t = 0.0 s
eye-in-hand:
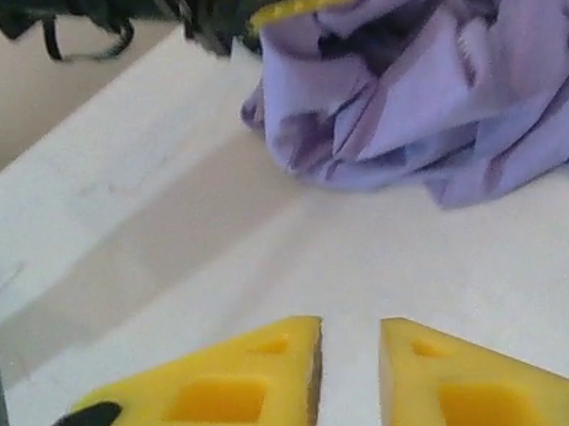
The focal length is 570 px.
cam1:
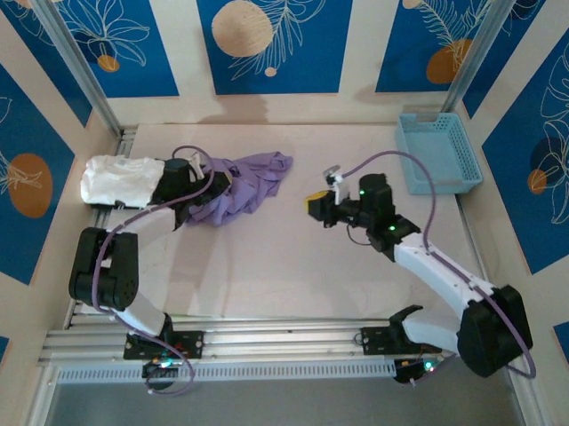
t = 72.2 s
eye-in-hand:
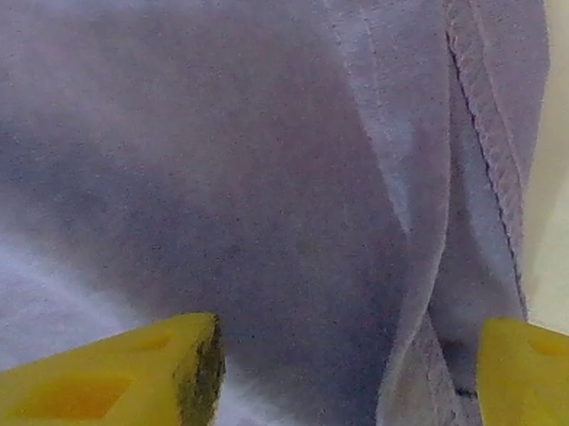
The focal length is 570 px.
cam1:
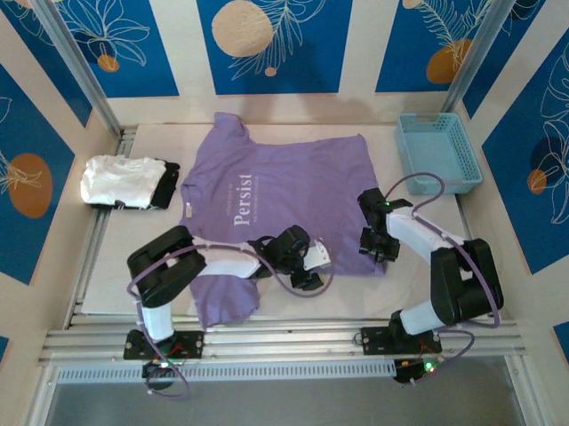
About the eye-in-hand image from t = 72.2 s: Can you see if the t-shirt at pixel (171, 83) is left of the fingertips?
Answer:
Yes
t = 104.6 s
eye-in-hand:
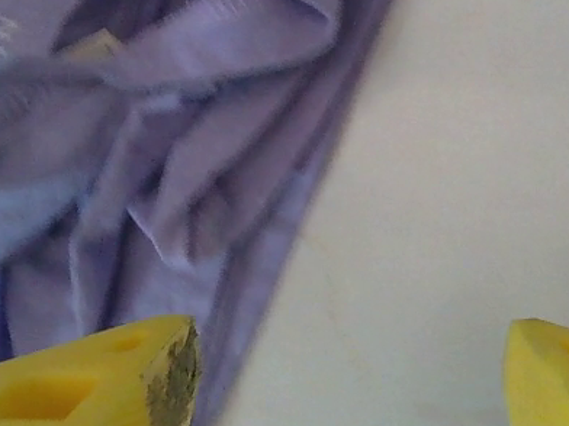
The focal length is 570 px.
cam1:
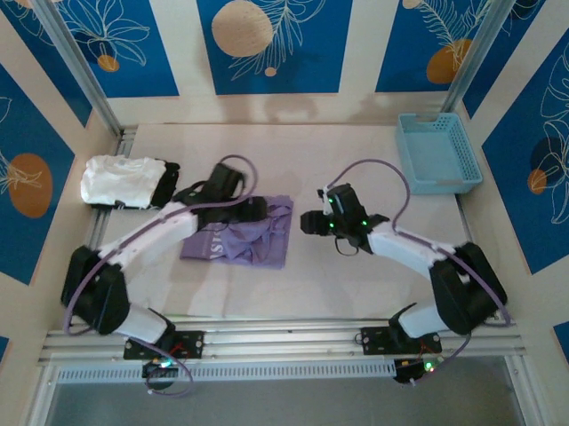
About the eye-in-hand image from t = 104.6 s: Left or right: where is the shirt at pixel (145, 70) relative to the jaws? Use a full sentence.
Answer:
Horizontally, the shirt at pixel (145, 70) is offset from the gripper to the left.
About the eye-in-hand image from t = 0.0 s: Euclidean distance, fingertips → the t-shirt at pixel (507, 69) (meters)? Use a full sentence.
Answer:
From the fingertips, the distance to the t-shirt at pixel (507, 69) comes to 0.28 meters.
